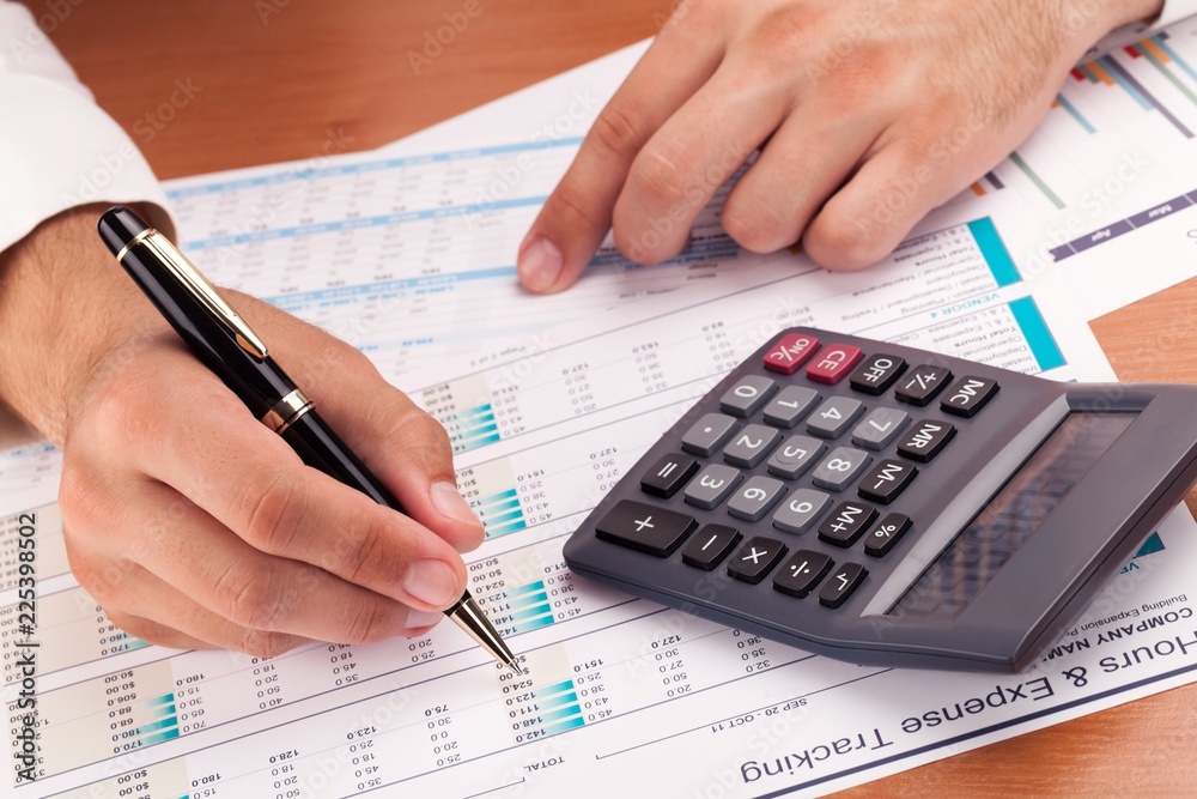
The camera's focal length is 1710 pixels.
Q: I'd like to know the width of the black ballpoint pen at (x=254, y=375).
A: 1.0 cm
Q: How wide is the pen clip at (x=199, y=289), so I know how far to open the claw?
A: 0.5 cm
Q: What is the direct line distance between the pen clip at (x=199, y=289) and the calculator keypad at (x=802, y=467)?
(A) 23.5 cm (B) 13.5 cm
A: (B)
Q: What is the longest dimension of the pen clip at (x=199, y=289)?
(A) 1.8 cm (B) 3.7 cm
A: (B)
Q: Camera distance of the calculator keypad at (x=802, y=467)?
(A) 18.7 cm (B) 9.4 cm (C) 37.4 cm
A: (C)
Q: Distance, the black ballpoint pen at (x=254, y=375) to the calculator display screen at (x=1010, y=515)?
(A) 15.9 cm (B) 3.8 cm (C) 1.9 cm (D) 7.8 cm
A: (A)
